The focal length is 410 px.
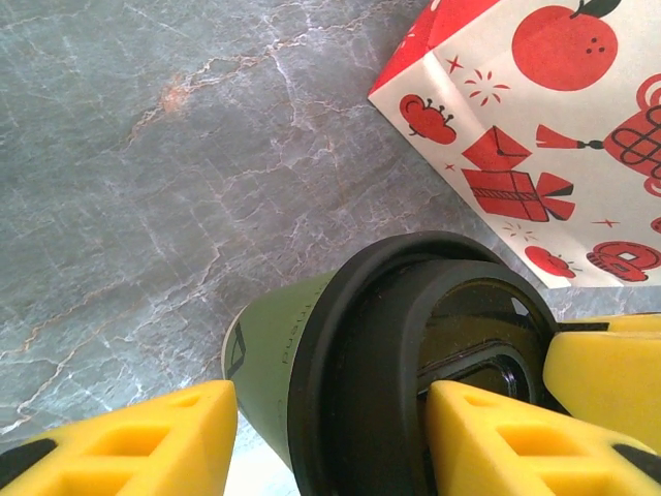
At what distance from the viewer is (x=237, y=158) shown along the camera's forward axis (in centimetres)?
20.1

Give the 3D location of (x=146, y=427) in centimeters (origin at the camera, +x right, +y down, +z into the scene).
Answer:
(-3.1, 3.1, 7.1)

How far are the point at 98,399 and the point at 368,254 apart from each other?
130 mm

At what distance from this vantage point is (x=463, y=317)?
105 mm

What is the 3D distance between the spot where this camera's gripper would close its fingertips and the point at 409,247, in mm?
42

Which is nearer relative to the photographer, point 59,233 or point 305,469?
point 305,469

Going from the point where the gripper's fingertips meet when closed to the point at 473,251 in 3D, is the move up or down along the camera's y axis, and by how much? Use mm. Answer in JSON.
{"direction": "up", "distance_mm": 34}

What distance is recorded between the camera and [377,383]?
0.081 metres

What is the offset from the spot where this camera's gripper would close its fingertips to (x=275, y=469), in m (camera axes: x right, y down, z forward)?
(-0.025, 0.070, 0.099)

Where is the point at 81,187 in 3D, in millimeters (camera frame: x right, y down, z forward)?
(-100, -25, 165)

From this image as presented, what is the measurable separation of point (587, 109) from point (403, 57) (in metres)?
0.098

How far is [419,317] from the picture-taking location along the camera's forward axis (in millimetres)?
86

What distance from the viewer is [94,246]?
16.5cm

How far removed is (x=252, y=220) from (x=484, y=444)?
6.18 inches

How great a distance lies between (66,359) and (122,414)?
105mm

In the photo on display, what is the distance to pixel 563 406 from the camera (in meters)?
0.113

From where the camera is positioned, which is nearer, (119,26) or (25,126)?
(25,126)

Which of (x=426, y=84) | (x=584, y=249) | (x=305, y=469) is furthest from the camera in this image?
(x=584, y=249)

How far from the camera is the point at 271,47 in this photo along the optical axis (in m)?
0.218

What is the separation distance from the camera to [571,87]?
6.81 inches

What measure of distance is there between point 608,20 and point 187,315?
0.203 meters

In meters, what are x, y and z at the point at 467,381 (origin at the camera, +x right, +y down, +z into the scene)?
(0.037, 0.034, 0.105)

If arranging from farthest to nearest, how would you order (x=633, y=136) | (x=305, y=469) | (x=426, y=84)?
(x=426, y=84), (x=633, y=136), (x=305, y=469)

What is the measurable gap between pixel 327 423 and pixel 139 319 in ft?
0.376

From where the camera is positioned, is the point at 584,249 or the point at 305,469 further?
the point at 584,249

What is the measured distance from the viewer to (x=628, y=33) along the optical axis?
14.7 cm

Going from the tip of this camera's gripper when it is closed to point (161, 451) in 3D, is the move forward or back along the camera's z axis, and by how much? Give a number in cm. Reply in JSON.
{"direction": "back", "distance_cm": 3.2}
